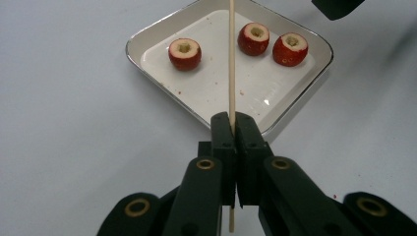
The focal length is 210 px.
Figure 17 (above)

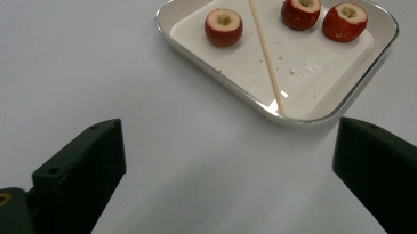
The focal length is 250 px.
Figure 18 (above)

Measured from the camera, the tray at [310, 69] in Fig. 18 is 18.6 centimeters away.
